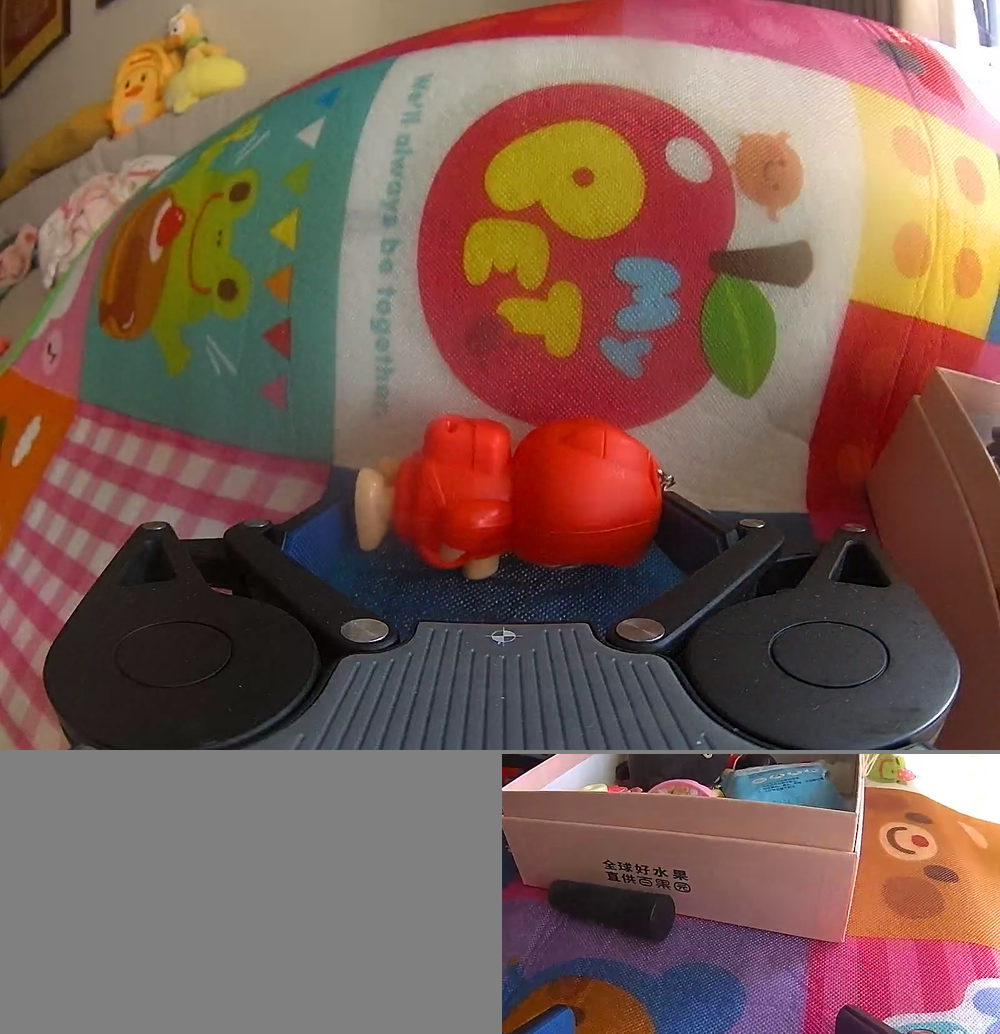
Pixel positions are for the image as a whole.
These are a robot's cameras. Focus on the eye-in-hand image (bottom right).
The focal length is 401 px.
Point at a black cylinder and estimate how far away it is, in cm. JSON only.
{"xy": [613, 908], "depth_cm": 19.9}
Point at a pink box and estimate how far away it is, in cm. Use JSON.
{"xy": [688, 851], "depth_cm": 18.1}
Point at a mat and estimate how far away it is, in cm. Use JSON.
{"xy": [726, 980], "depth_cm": 17.7}
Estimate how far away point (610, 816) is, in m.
0.186
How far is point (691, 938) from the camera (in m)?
0.199
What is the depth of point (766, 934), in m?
0.196
